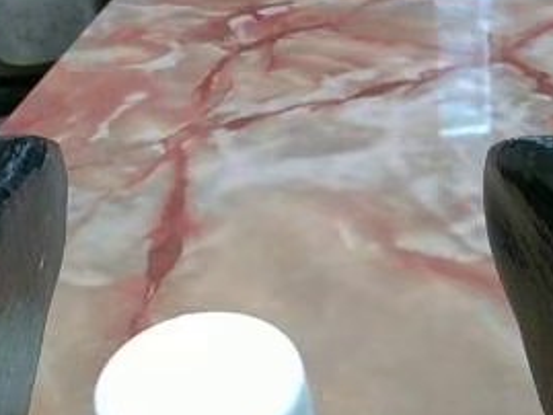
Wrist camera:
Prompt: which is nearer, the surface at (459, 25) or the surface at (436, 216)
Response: the surface at (436, 216)

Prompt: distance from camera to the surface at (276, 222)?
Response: about 41.1 cm

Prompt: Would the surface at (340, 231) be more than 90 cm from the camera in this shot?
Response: no

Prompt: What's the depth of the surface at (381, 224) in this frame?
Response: about 40.0 cm

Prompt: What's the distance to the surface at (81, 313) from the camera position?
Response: about 36.2 cm

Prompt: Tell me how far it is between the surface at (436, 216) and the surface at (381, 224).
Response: about 2.6 cm

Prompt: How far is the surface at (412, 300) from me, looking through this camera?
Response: about 34.8 cm

